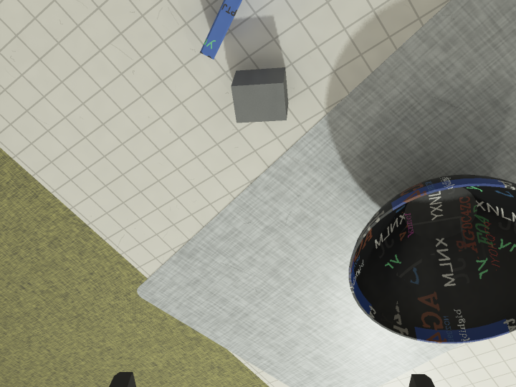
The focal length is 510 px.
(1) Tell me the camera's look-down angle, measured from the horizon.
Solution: 54°
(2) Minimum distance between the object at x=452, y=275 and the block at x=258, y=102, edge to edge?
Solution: 7.8 centimeters
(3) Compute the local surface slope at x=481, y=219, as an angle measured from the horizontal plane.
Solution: 46°
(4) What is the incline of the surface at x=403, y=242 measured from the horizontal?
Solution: 47°
